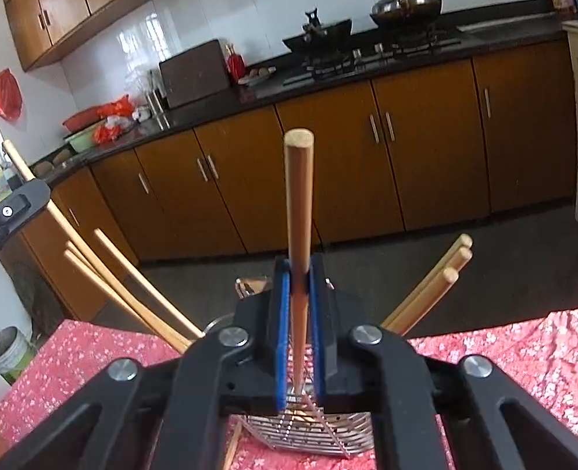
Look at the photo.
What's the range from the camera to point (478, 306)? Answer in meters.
1.049 m
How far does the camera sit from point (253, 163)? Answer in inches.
56.2 in
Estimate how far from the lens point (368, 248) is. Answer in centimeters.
154.8 cm
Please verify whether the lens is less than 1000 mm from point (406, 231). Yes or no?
no
